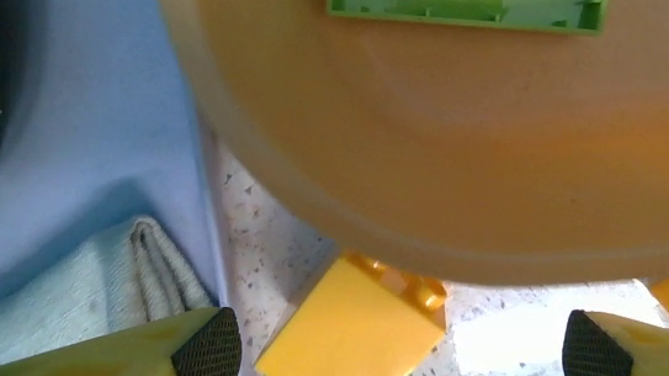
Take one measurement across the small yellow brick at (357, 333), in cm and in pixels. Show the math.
Physical span ≈ 3.1 cm
Opposite edges: (309, 293), (408, 374)
Span in the image = √((408 - 309)² + (374 - 293)²) = 128 px
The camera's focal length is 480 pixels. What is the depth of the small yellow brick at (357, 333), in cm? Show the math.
Distance = focal length · physical span / span in the image = 480 · 3.1 / 128 = 11.6 cm
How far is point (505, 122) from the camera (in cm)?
12.7
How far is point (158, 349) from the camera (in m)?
0.071
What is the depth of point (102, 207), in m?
0.142
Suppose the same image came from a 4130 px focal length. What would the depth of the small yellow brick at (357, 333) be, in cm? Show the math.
Distance = focal length · physical span / span in the image = 4130 · 3.1 / 128 = 100.0 cm
